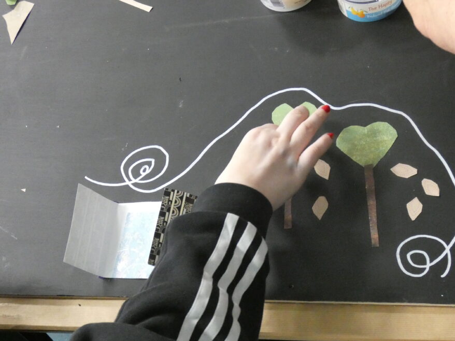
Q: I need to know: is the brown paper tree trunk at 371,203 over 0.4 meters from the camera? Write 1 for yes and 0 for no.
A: 1
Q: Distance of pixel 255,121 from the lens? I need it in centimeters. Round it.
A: Maybe 94 centimeters.
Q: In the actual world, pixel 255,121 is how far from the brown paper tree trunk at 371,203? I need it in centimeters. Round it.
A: Best guess: 22 centimeters.
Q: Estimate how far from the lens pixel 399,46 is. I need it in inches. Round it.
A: About 36 inches from the camera.
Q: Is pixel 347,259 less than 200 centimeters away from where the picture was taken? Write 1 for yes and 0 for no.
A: 1
